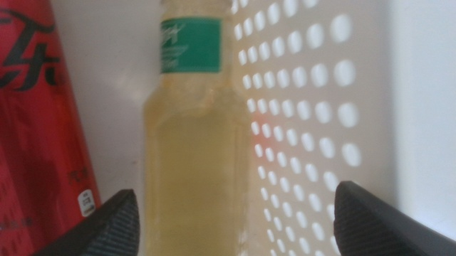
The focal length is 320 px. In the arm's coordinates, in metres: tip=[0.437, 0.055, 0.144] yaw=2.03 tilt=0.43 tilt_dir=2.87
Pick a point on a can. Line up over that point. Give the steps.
Can: pixel (35, 128)
Spot straight below the gripper: (217, 191)
Offset right in the image ~ -0.078 m
Offset up in the image ~ 0.033 m
Image right, in the arm's axes = (cos(yaw), sin(yaw)) = (cos(2.03), sin(2.03)) = (-0.443, 0.896)
Image up, in the arm's axes = (-sin(yaw), cos(yaw)) = (-0.896, -0.443)
Move = offset right * image right + offset up * image up = -0.078 * (-0.443, 0.896) + 0.033 * (-0.896, -0.443) = (0.005, -0.085) m
Goal = tip + move = (0.437, 0.055) + (0.005, -0.085) = (0.442, -0.030) m
Length of the move = sqrt(0.005**2 + (-0.085)**2) = 0.085 m
Lined up before moving (within 0.02 m)? 0.085 >= 0.02, so no
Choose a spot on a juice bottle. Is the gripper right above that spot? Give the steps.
Juice bottle: pixel (193, 143)
Spot straight below the gripper: (217, 191)
Offset right in the image ~ -0.011 m
Offset up in the image ~ 0.023 m
Image right, in the arm's axes = (cos(yaw), sin(yaw)) = (cos(2.03), sin(2.03)) = (-0.443, 0.896)
Image up, in the arm's axes = (-sin(yaw), cos(yaw)) = (-0.896, -0.443)
Move = offset right * image right + offset up * image up = -0.011 * (-0.443, 0.896) + 0.023 * (-0.896, -0.443) = (-0.016, -0.020) m
Goal = tip + move = (0.437, 0.055) + (-0.016, -0.020) = (0.421, 0.035) m
Length of the move = sqrt((-0.016)**2 + (-0.020)**2) = 0.026 m
Lined up (within 0.02 m)? 0.026 >= 0.02, so no
